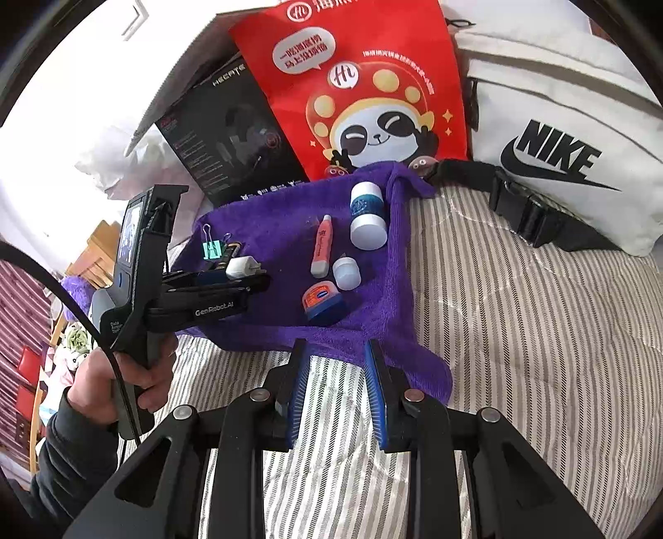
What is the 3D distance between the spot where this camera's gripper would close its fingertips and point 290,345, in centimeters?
8.1

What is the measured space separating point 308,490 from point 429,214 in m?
0.288

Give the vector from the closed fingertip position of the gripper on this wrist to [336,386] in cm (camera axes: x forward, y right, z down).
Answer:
(6.1, -0.1, 4.6)

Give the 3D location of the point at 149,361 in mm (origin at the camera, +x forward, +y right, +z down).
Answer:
(155, -148, 63)

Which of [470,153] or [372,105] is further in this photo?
[470,153]

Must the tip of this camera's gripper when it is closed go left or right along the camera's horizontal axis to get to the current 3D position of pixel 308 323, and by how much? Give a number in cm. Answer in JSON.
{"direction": "left", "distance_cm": 2.7}

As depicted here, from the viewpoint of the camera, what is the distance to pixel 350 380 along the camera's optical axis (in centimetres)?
18.8

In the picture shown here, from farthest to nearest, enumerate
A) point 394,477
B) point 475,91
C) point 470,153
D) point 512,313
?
point 470,153, point 475,91, point 512,313, point 394,477

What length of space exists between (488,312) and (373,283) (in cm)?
10.5

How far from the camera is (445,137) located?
0.832 feet

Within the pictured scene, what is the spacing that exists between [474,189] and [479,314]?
0.551 ft

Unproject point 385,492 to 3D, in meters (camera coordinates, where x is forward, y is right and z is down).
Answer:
(0.128, 0.033, 0.144)

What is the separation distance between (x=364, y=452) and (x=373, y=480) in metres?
0.023

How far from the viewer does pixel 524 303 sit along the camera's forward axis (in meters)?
0.169

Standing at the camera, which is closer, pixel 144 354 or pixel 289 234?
pixel 144 354

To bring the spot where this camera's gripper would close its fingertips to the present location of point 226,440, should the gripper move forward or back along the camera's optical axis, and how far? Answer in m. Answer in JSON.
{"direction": "back", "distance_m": 0.074}

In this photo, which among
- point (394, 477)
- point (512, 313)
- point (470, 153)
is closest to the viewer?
point (394, 477)

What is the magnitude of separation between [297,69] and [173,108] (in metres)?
0.215

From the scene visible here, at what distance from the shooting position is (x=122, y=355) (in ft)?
0.433

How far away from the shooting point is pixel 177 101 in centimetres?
25.3

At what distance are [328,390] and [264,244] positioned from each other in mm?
213

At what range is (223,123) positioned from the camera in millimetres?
294

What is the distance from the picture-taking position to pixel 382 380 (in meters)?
0.087

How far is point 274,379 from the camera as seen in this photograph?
91mm

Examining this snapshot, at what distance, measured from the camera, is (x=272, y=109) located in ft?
0.864

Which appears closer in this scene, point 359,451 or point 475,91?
point 359,451

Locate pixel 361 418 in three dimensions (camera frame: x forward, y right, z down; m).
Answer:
(0.168, 0.019, 0.100)
